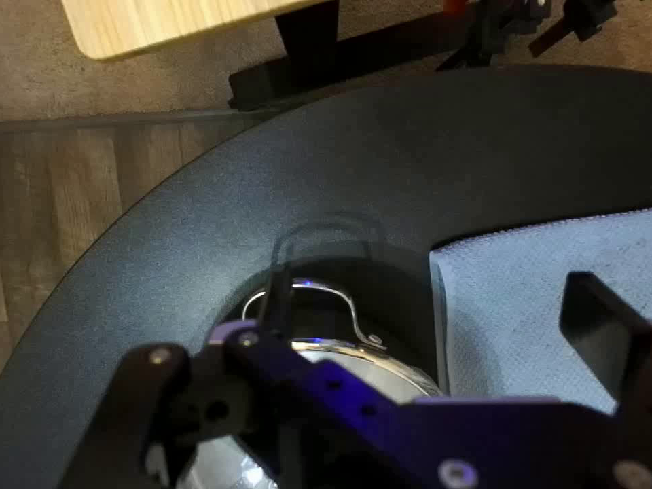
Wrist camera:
real distance the lid at (379, 373) to pixel (601, 104)	29 centimeters
line length pixel (48, 456) to pixel (3, 225)	99 centimeters
farther from viewpoint pixel (3, 225) vs the lid at (379, 373)	pixel (3, 225)
far object pixel (601, 104) vs pixel (26, 120)	pixel (26, 120)
pixel (409, 103) observed depth	41 centimeters
